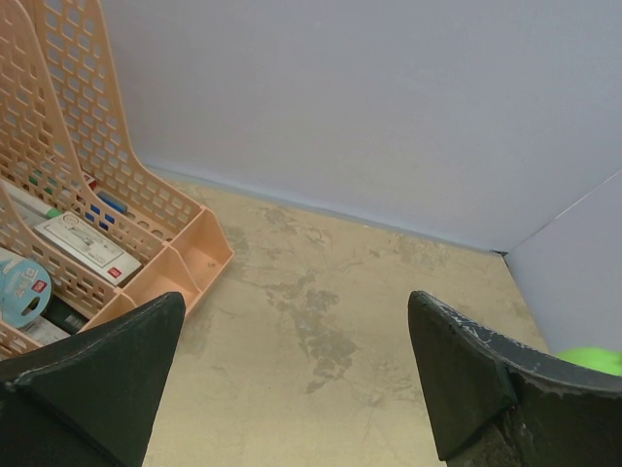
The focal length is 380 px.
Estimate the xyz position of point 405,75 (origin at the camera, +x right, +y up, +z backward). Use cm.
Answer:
(13.7, 24.5, -57.2)

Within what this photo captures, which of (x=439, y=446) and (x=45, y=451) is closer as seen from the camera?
(x=45, y=451)

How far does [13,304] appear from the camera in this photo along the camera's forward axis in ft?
1.270

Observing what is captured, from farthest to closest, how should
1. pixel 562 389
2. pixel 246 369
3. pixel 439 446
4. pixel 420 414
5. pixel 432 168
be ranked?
1. pixel 432 168
2. pixel 420 414
3. pixel 246 369
4. pixel 439 446
5. pixel 562 389

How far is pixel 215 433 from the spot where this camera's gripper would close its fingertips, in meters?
0.359

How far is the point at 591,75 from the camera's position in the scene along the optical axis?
60.9 centimetres

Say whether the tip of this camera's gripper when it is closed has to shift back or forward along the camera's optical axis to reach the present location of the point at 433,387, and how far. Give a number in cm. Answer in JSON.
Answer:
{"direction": "back", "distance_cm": 3.2}

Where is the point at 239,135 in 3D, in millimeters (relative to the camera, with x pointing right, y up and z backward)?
(-125, 166, -620)

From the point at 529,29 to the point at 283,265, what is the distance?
506 mm

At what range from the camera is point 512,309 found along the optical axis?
823 mm

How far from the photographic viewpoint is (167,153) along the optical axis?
0.629 m

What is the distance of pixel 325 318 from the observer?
0.592 m

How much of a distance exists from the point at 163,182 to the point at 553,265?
2.802ft

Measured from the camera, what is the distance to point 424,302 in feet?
0.423

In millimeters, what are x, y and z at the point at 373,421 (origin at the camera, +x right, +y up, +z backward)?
(80, -256, -522)

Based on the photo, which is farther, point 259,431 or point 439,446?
point 259,431

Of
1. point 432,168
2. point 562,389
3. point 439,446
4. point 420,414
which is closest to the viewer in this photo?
point 562,389

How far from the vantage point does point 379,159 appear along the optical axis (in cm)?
69.1

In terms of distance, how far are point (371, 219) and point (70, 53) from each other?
1.892 feet

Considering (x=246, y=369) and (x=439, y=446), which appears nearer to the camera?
(x=439, y=446)

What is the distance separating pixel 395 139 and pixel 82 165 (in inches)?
19.49

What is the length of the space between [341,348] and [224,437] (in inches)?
8.25

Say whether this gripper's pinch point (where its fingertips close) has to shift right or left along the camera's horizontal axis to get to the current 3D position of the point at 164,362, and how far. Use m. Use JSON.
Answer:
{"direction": "left", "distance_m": 0.043}

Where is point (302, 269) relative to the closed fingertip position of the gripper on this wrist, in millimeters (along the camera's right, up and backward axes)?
(-14, -29, -484)

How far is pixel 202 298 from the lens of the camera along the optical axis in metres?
0.488

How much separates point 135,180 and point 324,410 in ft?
1.317

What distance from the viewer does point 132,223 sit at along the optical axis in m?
0.449
